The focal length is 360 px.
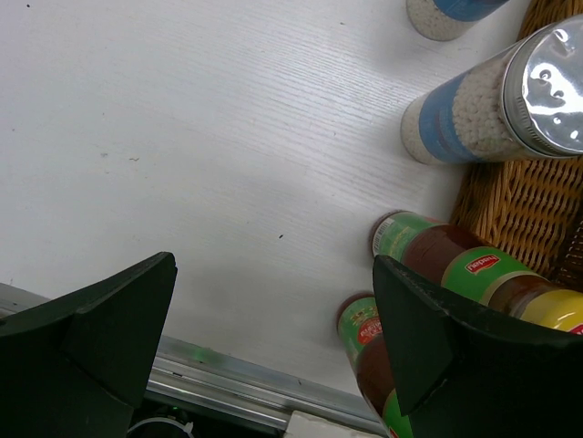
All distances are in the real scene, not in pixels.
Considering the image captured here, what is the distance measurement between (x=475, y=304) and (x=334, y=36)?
10.05 inches

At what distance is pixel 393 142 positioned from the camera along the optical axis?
0.29 metres

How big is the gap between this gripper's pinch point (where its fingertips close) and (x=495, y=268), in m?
0.10

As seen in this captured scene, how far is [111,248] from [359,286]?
215 mm

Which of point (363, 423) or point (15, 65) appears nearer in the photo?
point (15, 65)

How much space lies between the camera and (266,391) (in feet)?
1.10

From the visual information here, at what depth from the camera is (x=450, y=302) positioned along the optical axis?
3.62 inches

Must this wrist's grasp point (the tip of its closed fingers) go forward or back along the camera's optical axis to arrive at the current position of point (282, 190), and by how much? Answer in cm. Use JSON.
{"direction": "forward", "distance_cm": 14.9}

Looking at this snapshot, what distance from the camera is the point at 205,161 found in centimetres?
29.4

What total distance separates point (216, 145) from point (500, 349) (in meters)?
0.26

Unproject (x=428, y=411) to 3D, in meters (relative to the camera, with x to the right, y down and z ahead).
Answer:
(0.037, 0.049, 0.091)

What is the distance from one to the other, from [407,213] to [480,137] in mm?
96

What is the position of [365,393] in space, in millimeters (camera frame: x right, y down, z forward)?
(49, 103, 214)

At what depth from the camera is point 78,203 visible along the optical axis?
0.30 metres

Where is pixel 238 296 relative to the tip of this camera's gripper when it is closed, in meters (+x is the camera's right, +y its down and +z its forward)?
(-0.035, 0.047, 0.160)

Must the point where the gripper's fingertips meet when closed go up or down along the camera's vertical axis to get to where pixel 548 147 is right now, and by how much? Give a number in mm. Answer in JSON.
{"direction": "up", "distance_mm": 49}

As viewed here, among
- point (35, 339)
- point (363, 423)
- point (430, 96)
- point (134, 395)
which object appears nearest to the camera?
point (35, 339)

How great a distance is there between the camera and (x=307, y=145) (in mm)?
294

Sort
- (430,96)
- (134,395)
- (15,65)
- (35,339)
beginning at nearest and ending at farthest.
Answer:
(35,339) → (134,395) → (430,96) → (15,65)

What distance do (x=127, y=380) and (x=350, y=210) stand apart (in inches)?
8.94

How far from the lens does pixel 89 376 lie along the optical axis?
0.289 feet

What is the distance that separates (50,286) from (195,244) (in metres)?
0.13

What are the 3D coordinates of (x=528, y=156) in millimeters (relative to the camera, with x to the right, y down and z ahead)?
(118, -32, 171)

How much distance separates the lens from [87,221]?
0.30 metres

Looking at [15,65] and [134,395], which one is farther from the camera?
[15,65]

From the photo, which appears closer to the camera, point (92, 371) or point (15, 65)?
point (92, 371)

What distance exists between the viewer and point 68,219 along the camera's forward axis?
0.977ft
